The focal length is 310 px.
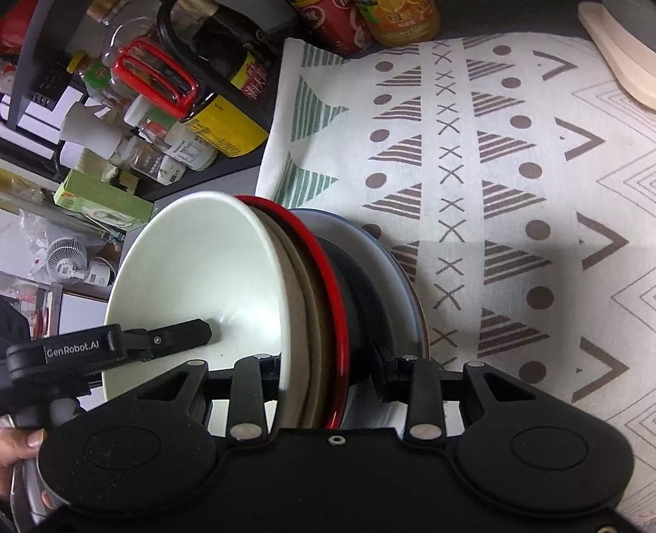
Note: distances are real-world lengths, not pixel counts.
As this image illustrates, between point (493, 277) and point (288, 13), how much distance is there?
0.37m

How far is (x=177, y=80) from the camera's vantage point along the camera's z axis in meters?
0.21

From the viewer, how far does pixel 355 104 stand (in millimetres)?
272

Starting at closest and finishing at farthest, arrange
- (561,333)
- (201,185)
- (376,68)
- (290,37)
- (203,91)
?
(561,333)
(203,91)
(290,37)
(376,68)
(201,185)

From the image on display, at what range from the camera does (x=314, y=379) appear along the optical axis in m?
0.10

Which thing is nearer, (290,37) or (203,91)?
(203,91)

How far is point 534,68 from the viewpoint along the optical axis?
0.610ft

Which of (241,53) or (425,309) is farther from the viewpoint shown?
(241,53)

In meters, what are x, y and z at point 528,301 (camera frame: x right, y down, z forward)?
(0.122, 0.020, 0.166)

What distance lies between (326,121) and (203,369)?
0.27 m

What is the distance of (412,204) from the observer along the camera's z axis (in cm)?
22.0

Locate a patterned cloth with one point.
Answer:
(512,184)

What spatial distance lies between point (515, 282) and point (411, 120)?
15.9 cm

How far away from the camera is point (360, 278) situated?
0.530 ft

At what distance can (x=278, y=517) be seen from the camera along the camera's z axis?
0.115ft

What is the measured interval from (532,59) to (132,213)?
0.57m

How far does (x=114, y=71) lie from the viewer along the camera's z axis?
0.540 ft

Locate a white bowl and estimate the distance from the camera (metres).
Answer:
(196, 278), 0.172 metres

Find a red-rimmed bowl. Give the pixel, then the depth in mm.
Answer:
(324, 288), 115 mm

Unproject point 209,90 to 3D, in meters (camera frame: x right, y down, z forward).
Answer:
(-0.112, -0.159, 0.218)
